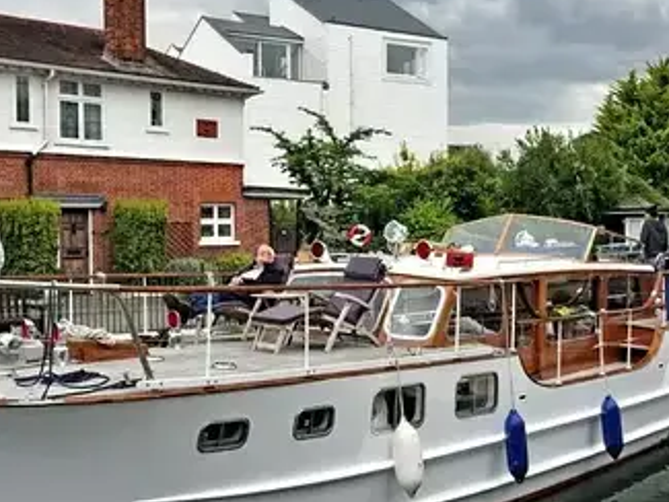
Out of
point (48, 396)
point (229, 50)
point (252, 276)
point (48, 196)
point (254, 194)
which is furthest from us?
point (229, 50)

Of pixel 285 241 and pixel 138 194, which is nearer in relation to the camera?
pixel 138 194

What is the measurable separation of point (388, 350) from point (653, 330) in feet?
19.9

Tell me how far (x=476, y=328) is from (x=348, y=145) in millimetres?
18449

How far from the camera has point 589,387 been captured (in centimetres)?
1322

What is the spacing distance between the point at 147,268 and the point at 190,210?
269 cm

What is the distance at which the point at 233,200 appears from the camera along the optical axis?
28.8 metres

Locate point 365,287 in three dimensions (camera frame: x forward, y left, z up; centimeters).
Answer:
(979, -30, -36)

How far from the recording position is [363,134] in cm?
3004

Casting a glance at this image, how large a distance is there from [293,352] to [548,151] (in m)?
25.7

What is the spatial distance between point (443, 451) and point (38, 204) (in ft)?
48.9

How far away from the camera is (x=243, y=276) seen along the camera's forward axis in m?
12.0

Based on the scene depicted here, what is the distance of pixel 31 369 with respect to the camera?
8.93m

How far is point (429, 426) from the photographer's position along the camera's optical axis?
34.9 ft

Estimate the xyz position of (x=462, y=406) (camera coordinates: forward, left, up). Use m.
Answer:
(11.20, -1.43, -1.76)

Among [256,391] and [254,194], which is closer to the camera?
[256,391]

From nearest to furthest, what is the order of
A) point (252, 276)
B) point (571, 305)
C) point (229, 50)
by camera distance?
1. point (252, 276)
2. point (571, 305)
3. point (229, 50)

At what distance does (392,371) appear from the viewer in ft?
33.1

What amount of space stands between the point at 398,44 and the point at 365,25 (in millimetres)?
1964

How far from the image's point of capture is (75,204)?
80.5 ft

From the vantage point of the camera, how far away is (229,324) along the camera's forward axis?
41.8 ft

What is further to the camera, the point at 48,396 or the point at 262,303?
the point at 262,303

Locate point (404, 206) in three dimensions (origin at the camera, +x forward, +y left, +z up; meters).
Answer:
(34.09, -2.36, 1.51)
